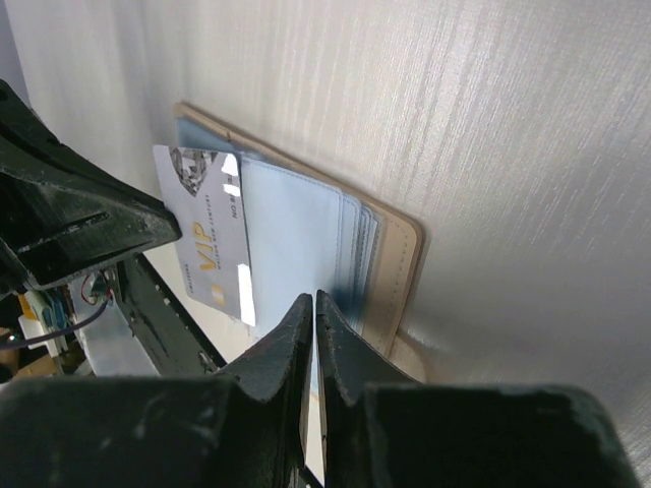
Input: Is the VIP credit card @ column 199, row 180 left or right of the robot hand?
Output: The answer is left.
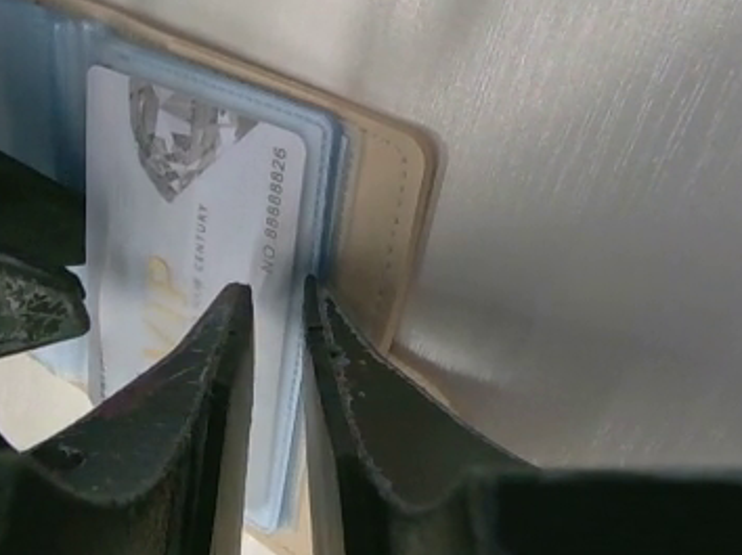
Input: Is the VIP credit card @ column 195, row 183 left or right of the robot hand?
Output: The answer is left.
